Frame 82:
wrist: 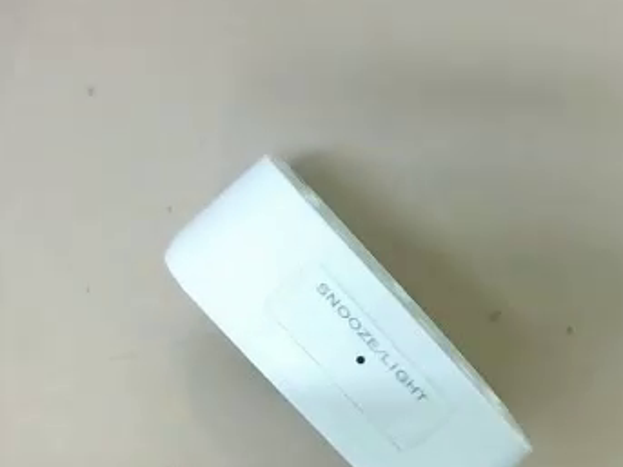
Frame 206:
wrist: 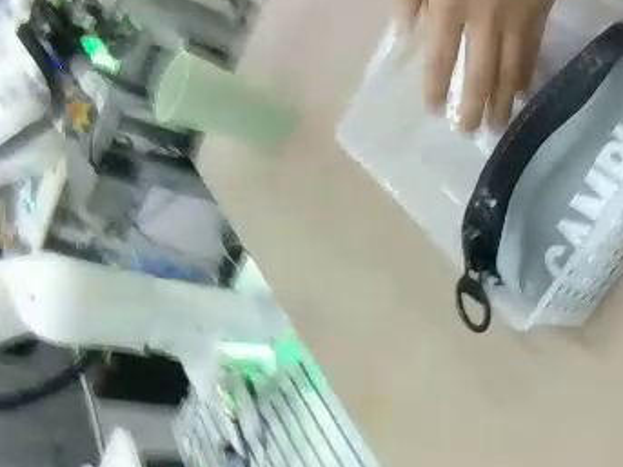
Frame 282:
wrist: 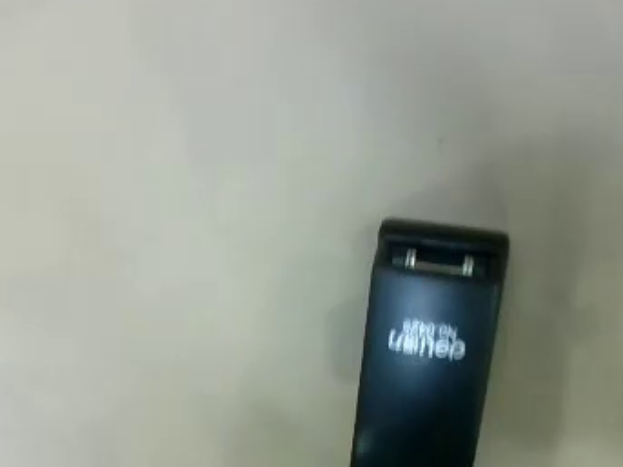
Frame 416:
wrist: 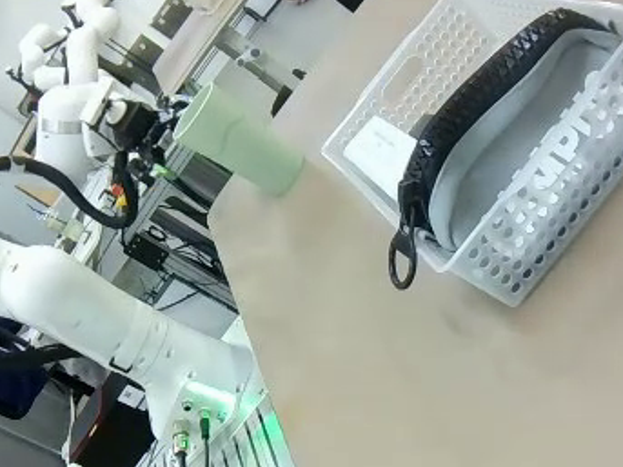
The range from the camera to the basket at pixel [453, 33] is 61.1cm.
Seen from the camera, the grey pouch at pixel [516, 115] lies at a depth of 42.4cm.
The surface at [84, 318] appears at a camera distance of 85.8cm.
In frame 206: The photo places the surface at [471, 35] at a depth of 38.9cm.
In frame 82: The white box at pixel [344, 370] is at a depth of 19.1cm.
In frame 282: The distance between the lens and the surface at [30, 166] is 19.0cm.
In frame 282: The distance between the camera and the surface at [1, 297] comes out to 21.0cm.
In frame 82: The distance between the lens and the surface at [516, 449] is 18.8cm.
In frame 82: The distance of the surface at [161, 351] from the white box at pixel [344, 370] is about 10.9cm.
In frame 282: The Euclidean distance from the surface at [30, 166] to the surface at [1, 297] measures 5.1cm.
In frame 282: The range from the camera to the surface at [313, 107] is 16.2cm.
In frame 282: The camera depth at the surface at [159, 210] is 18.2cm.
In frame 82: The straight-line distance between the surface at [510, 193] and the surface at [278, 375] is 11.7cm.
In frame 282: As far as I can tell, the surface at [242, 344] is 18.8cm from the camera.
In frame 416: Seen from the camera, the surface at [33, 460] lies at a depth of 319.7cm.
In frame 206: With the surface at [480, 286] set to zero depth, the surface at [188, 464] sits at 71.7cm.
